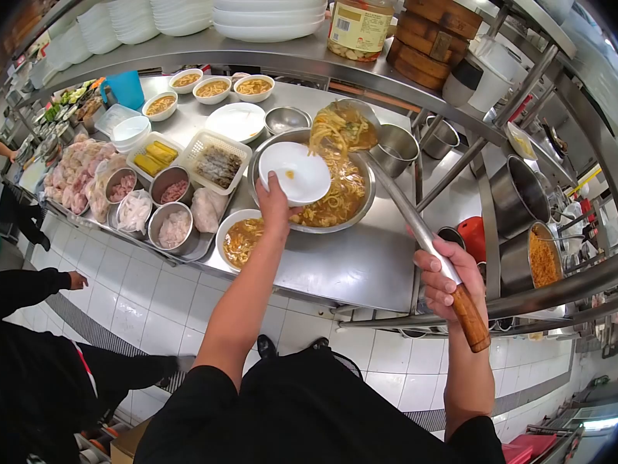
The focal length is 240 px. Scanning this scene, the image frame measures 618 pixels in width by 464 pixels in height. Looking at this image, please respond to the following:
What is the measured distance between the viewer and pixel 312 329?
55.14 inches

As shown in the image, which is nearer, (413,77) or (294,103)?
(413,77)

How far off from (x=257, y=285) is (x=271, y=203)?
0.16 m

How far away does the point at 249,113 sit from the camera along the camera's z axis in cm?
84.4

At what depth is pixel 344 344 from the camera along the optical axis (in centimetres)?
136.9

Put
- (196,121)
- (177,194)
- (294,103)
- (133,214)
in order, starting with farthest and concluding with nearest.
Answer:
1. (294,103)
2. (196,121)
3. (177,194)
4. (133,214)

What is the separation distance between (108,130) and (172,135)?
16.16 inches

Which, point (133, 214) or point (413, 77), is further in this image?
point (133, 214)

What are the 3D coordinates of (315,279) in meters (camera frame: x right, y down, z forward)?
(0.017, 0.133, 0.657)

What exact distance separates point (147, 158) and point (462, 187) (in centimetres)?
129.3

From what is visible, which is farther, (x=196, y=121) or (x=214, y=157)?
(x=196, y=121)

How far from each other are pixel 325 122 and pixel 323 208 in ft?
0.90

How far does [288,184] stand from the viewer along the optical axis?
57.1 cm

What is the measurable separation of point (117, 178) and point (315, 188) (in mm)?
703

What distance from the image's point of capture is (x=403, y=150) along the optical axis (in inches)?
31.77

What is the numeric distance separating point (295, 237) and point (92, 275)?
1.84 m

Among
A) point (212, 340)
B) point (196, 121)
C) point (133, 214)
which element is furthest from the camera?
point (196, 121)

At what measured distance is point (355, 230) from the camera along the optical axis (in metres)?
0.71

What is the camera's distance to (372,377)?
128.4 centimetres

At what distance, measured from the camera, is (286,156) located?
563mm

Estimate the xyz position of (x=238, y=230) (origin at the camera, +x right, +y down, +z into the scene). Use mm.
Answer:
(-197, -5, 648)

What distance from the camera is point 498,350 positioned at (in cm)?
144.2

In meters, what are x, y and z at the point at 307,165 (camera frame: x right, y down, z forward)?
(-0.004, -0.165, 0.570)
